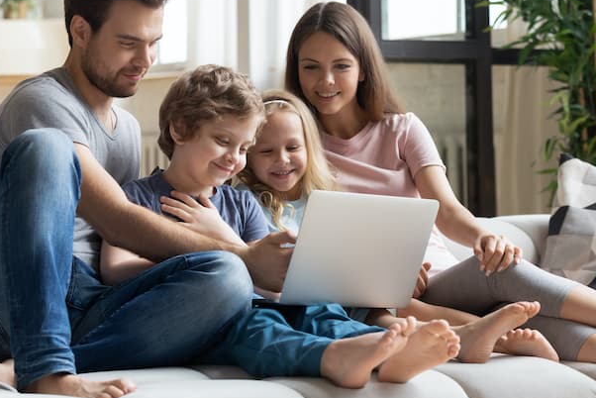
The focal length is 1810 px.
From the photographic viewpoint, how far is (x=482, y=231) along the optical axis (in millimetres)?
3555

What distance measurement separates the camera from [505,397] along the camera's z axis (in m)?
2.69

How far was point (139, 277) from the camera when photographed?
2.94 m

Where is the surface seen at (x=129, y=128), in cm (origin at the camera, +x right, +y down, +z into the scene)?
(-33, -14, 354)

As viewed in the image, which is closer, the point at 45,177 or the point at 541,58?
the point at 45,177

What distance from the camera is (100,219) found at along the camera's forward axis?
306 cm

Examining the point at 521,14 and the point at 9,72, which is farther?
the point at 9,72

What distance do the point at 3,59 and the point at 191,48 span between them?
2.80 m

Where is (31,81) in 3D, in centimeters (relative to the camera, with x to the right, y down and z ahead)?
(-48, -21, 326)

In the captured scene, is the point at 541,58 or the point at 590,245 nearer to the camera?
the point at 590,245

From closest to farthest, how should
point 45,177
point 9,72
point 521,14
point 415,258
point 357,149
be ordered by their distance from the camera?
point 45,177 < point 415,258 < point 357,149 < point 521,14 < point 9,72

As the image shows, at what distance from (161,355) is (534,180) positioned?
4.55 metres

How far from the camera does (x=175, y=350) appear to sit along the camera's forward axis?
9.53ft

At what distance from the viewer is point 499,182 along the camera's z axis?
7261 mm

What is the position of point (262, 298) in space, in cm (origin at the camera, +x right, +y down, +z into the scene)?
(-6, 17, 317)

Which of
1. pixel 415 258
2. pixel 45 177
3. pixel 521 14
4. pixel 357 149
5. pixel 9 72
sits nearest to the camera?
pixel 45 177

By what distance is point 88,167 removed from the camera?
3.09m

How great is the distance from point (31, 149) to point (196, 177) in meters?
0.72

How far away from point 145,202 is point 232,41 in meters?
3.43

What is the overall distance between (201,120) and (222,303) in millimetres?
580

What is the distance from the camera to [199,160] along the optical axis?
3.30 metres

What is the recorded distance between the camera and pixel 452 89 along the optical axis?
6.62 m

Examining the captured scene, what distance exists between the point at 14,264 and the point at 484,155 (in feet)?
13.8
